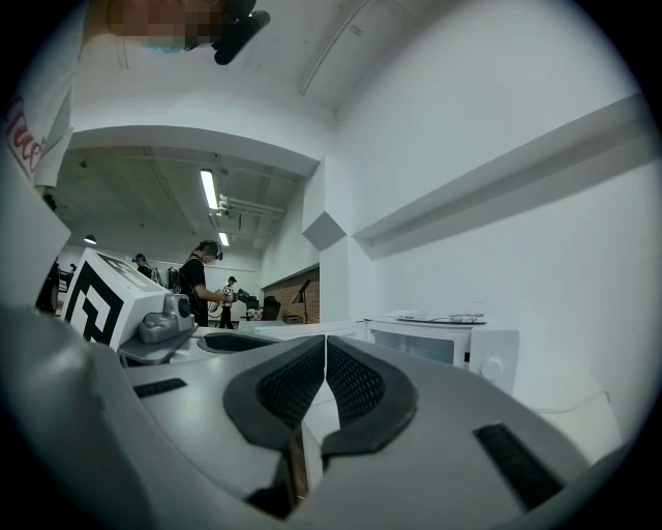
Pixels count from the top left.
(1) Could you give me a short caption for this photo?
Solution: A gripper's-eye view of a white workspace with people busy in the background.
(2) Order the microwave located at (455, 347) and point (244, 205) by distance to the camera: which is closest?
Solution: microwave located at (455, 347)
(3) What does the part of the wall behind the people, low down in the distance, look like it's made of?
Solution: It looks like brown brick.
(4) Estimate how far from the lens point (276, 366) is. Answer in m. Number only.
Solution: 0.06
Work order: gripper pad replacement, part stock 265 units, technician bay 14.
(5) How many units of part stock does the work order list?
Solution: The work order lists 265 units of part stock.
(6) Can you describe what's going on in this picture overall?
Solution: A wide fisheye view looks past a pair of dark gripper jaws into a bright, white-walled room. A few people are standing in the background, and a white block with a bold black marker pattern sits to the left. A white appliance rests against the wall on the right.
